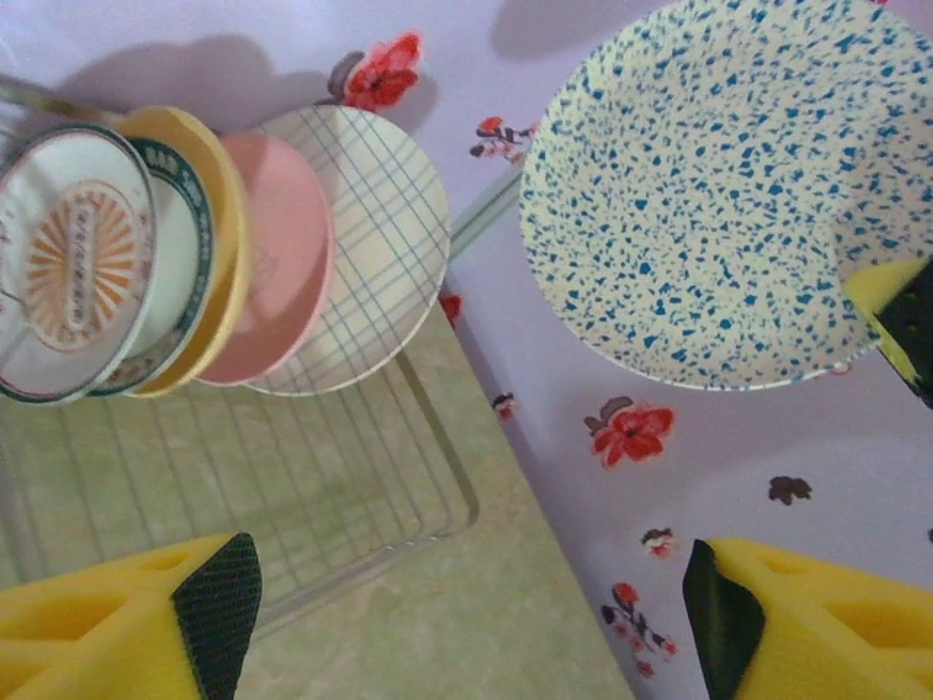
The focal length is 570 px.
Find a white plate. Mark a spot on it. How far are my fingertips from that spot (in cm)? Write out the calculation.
Where the fingertips would meet: pixel (473, 528), depth ≈ 9.5 cm
White plate: pixel (384, 188), depth ≈ 48.3 cm
Forward = object depth - fingertip depth = 48.3 - 9.5 = 38.8 cm
Right of the fingertips ≈ -7.1 cm
Down from the fingertips ≈ -16.5 cm
Distance = √(forward² + right² + down²) = √(38.8² + (-7.1)² + (-16.5)²) = 42.8 cm
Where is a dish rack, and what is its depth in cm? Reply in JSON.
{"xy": [344, 481], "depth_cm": 54.8}
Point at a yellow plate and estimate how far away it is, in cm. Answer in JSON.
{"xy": [166, 124], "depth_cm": 38.0}
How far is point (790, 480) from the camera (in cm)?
61.4
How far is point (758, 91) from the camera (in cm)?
35.2
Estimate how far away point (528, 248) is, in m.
0.39
